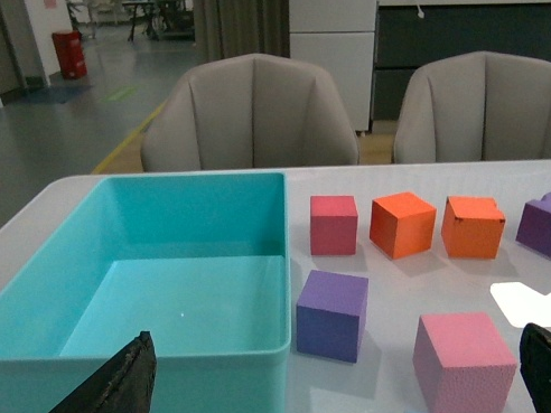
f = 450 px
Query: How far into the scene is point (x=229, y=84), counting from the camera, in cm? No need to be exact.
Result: Point (x=229, y=84) sits about 105 cm away.
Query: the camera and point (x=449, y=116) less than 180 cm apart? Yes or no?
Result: Yes.
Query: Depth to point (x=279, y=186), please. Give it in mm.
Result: About 578 mm from the camera.
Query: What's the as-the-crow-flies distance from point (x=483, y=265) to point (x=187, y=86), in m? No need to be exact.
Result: 0.75 m or so.
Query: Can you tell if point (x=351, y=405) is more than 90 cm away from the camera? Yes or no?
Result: No.
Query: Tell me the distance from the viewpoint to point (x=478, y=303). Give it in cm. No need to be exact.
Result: Maybe 49 cm.
